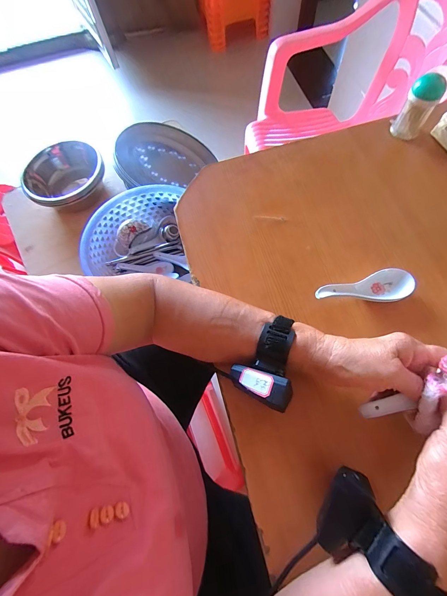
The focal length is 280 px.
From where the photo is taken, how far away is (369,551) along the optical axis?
0.24 m

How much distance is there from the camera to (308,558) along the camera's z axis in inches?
10.67

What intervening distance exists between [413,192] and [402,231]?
91mm

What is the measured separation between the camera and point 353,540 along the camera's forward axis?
0.25m

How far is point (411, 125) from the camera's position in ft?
1.52

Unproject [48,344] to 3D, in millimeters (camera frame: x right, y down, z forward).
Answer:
(-145, 39, 229)

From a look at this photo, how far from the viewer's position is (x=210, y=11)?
168.6 centimetres

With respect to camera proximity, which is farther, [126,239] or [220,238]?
[126,239]

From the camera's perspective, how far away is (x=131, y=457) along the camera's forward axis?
0.26 meters

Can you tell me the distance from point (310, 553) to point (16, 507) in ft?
0.87

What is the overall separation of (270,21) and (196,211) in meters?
2.18

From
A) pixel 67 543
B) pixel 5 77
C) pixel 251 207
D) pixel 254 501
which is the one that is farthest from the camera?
pixel 5 77

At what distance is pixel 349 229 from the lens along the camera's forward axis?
43.2 cm

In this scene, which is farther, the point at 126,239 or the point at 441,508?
the point at 126,239

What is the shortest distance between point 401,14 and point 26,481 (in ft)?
4.04

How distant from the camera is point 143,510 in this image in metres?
0.24

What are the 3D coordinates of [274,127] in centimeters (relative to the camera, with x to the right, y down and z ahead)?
(18.1, -59.7, 97.3)

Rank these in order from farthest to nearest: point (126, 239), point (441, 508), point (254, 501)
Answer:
point (126, 239), point (254, 501), point (441, 508)

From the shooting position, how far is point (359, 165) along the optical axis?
482 millimetres

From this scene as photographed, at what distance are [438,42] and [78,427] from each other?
1.16m

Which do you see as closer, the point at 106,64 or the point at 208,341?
the point at 208,341

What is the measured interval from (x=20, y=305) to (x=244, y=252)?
0.973 feet

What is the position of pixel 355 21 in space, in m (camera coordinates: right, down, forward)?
(0.389, -0.816, 0.817)
